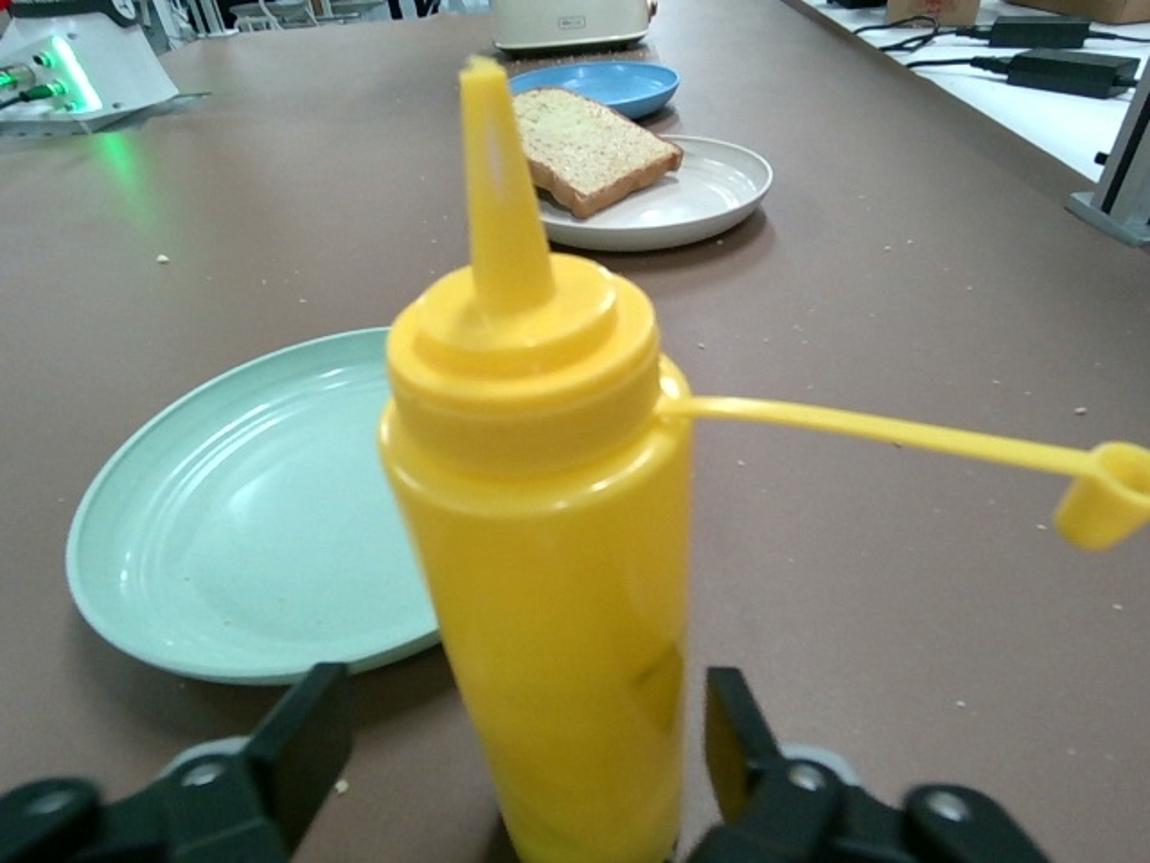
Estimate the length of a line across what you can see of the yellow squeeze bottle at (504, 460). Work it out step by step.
Real size ≈ 4.4 cm
Edges: (382, 458), (688, 464)
Size in pixels = √((688 − 382)² + (464 − 458)²) = 306 px
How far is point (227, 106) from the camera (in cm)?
89.2
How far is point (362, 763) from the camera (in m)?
0.199
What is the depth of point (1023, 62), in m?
0.718
